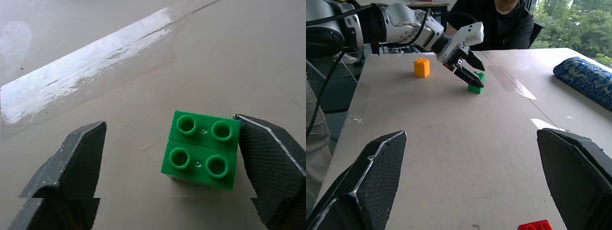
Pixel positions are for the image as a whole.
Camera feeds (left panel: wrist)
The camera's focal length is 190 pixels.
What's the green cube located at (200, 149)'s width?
around 3.1 centimetres
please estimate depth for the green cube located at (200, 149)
around 8.8 centimetres
